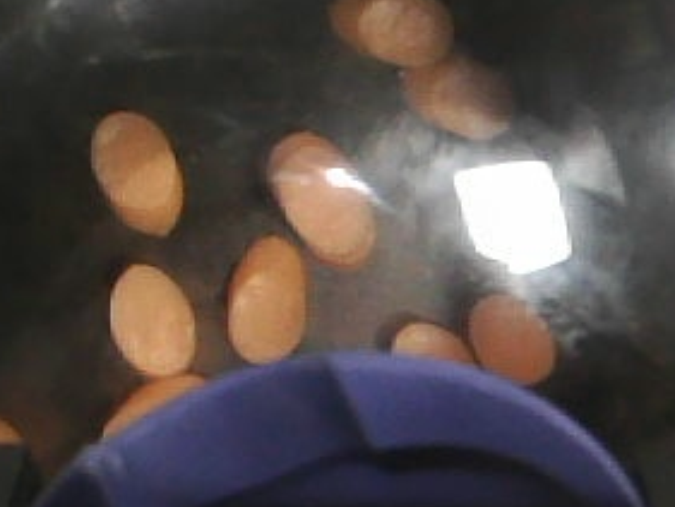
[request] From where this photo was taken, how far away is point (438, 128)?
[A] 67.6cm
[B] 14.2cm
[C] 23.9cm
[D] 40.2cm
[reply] C
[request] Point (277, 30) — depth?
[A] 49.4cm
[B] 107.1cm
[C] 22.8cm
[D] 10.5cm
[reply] C
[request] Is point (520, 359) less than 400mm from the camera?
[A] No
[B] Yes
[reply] B
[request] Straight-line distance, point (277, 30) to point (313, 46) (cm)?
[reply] 0.8cm
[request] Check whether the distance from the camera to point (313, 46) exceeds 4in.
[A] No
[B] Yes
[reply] B
